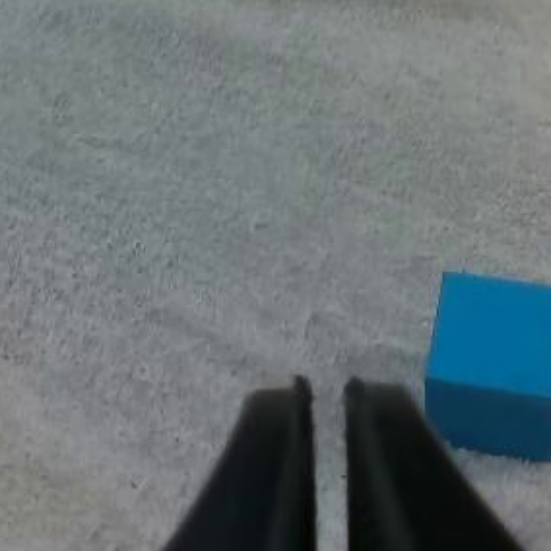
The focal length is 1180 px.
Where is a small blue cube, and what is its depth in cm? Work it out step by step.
Location: (499, 330)
Endpoints: (484, 450), (509, 280)
Apparent size = sqrt((509 - 484)^2 + (450 - 280)^2) = 172 px
Real size ≈ 5.3 cm
Distance from the camera = focal length * real size / apparent size = 1180 * 5.3 / 172 = 36.4 cm
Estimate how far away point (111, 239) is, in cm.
44.0
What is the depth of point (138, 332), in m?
0.41
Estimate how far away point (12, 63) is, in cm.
51.3
